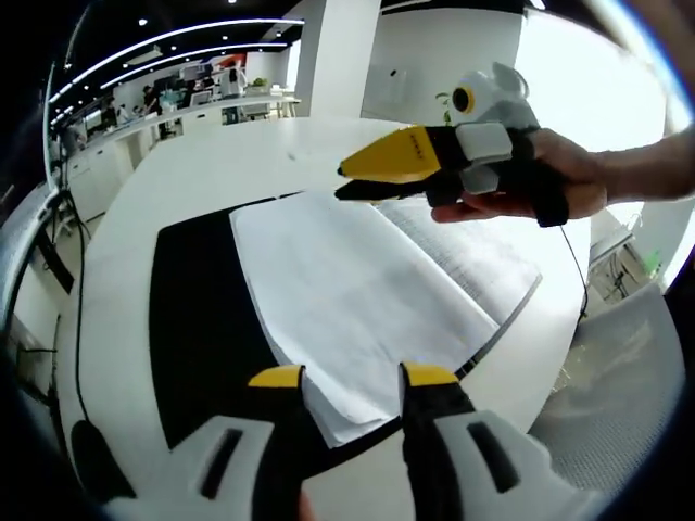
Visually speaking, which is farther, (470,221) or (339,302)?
(470,221)

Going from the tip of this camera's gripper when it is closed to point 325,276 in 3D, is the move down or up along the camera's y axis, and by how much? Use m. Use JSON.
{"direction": "up", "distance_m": 0.043}

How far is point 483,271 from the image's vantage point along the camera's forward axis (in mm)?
243

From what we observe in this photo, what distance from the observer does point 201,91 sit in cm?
264.6

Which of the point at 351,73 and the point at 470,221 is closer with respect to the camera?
the point at 470,221

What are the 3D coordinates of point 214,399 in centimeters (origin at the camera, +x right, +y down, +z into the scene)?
(-9.7, 9.9, 11.8)

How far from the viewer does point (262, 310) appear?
181 millimetres

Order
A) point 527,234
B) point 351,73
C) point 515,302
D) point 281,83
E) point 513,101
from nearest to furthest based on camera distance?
point 513,101, point 515,302, point 527,234, point 351,73, point 281,83

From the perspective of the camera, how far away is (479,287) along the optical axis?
0.733 feet

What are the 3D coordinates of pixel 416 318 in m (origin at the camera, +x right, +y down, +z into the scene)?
(0.057, 0.051, 0.191)

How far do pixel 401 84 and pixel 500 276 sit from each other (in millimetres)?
3377

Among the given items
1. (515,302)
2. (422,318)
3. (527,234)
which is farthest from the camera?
(527,234)

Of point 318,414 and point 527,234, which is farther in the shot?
point 527,234

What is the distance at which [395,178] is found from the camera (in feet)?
0.347

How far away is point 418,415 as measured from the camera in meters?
0.064

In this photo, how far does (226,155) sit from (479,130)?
1.801 ft

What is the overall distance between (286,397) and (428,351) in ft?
0.430

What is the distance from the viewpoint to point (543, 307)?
8.82 inches

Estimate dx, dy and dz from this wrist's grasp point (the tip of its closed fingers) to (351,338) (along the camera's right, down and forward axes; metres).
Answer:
(-0.004, 0.003, 0.057)

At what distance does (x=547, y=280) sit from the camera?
0.883 ft

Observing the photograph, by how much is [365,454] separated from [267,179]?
399mm

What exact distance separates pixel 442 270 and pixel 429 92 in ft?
10.105

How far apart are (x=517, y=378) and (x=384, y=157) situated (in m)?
0.221

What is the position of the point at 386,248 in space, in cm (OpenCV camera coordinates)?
(3.8, -1.4, 25.2)

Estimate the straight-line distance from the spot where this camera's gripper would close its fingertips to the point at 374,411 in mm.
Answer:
49

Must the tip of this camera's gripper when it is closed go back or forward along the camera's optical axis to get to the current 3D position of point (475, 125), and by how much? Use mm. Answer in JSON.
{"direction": "back", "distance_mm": 24}

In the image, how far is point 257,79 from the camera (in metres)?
3.585
